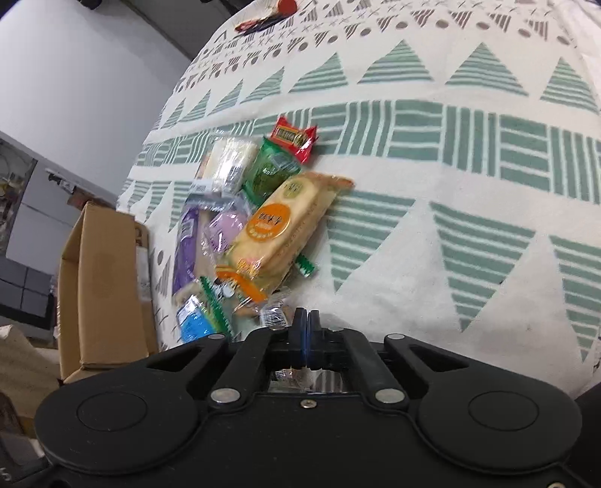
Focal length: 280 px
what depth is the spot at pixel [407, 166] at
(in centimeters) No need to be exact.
I'd say 18cm.
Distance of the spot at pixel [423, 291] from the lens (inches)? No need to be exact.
Somewhere near 6in.
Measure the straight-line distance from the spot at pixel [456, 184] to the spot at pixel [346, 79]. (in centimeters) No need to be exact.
My estimate is 15cm.
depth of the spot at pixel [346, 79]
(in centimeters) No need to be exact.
The depth is 23cm.
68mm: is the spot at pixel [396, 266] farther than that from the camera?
yep
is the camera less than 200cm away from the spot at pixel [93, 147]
yep
